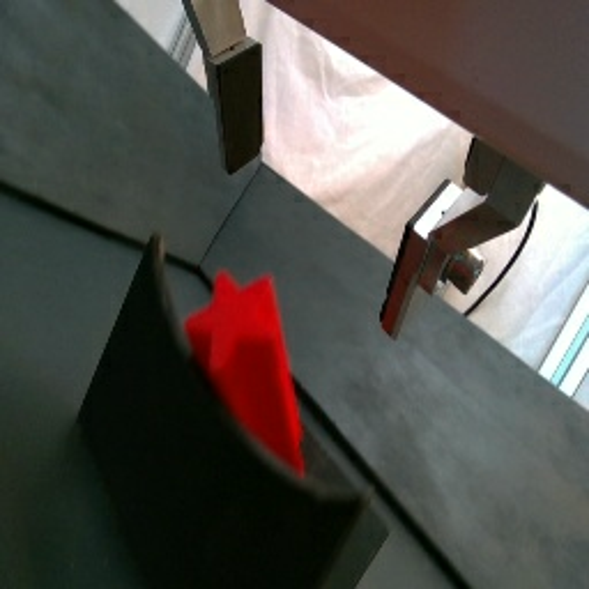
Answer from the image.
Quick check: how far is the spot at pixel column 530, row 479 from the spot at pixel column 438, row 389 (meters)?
0.092 m.
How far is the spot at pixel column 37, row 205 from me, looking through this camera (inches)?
12.3 in.
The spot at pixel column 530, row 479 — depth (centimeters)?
31.0 cm.
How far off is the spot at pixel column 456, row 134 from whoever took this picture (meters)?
0.525 m.
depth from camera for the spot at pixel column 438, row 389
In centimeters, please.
36.0 cm.
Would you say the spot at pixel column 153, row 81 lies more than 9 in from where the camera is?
Yep.
